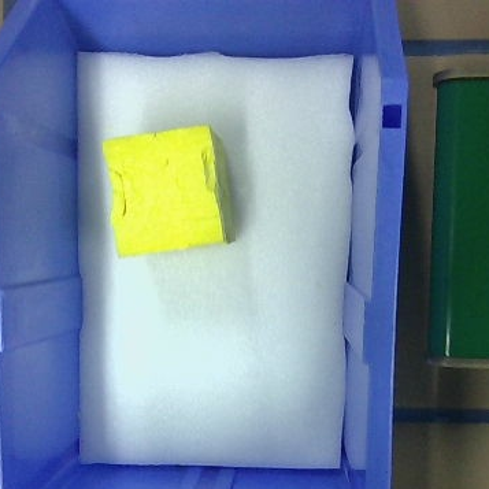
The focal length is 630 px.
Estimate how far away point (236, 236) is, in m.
0.396
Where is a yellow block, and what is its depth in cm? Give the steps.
Location: (170, 204)
Edge pixels: (160, 134), (175, 248)
Span in pixels = sqrt((175 - 160)**2 + (248 - 134)**2) = 115 px
Physical span ~ 6.1 cm
Depth = focal length * physical span / span in pixels = 630 * 6.1 / 115 = 33.4 cm
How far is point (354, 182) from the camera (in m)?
0.381
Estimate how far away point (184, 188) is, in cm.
34.0
